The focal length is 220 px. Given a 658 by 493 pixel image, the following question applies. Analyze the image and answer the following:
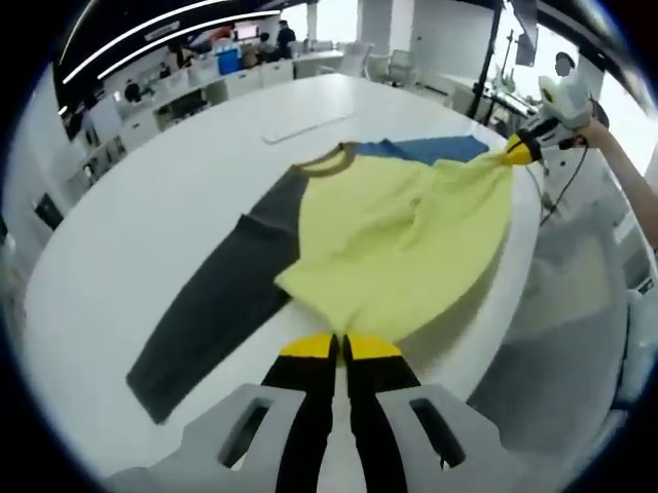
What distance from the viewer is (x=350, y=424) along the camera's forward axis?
15.7 cm

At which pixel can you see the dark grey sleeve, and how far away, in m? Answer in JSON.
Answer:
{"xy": [211, 313], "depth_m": 0.221}

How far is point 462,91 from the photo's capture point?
151.9 centimetres

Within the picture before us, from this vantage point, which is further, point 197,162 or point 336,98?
point 336,98

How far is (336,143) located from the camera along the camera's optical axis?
450mm

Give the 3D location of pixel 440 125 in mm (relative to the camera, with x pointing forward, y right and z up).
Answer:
(559, 321, 361)

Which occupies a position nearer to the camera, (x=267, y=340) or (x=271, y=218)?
(x=267, y=340)

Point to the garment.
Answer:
(396, 241)

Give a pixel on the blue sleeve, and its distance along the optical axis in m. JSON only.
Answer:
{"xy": [427, 150], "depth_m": 0.444}

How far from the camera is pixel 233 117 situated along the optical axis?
59.3 centimetres

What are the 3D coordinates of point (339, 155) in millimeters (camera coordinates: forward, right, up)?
(412, 4, 170)

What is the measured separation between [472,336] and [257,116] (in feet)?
2.465

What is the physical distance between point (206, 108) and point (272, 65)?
3.798 ft

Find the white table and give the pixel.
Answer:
(144, 211)

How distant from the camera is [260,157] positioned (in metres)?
0.418

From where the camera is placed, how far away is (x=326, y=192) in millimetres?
344

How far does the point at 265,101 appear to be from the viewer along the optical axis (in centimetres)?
67.8

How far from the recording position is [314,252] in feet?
0.899

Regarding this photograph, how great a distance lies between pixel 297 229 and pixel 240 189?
0.504 ft

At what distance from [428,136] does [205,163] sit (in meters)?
0.567

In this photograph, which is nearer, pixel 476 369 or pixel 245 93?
pixel 476 369
